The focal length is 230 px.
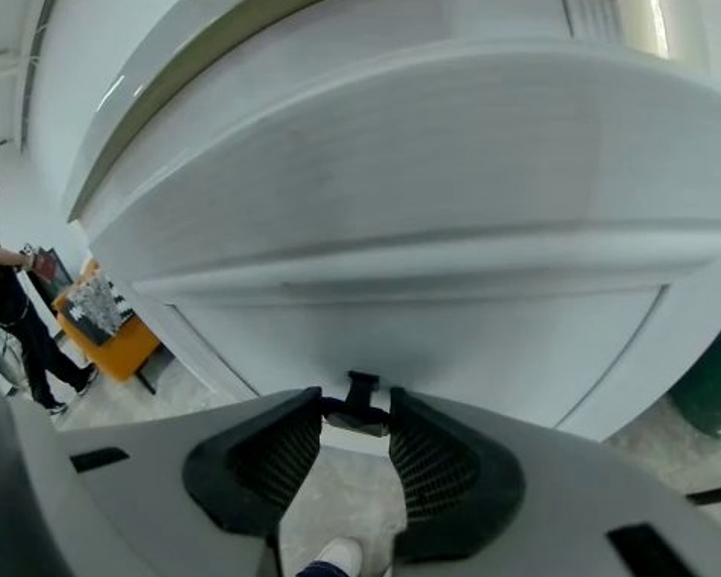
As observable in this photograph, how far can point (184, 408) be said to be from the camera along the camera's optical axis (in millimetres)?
720

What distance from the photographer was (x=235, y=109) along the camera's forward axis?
145mm

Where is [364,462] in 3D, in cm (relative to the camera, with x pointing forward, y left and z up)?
(49.5, -1.1, -43.9)

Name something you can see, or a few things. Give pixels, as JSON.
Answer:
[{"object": "small dark drawer handle", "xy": [359, 397]}]

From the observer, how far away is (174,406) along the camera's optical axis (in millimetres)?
729

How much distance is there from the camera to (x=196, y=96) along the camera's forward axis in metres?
0.136

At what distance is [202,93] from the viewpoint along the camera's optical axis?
0.134 metres

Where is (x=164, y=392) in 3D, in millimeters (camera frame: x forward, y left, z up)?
(789, 889, -488)

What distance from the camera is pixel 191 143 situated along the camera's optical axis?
0.170 meters

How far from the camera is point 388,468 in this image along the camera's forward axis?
471mm

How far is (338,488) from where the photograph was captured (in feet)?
1.492
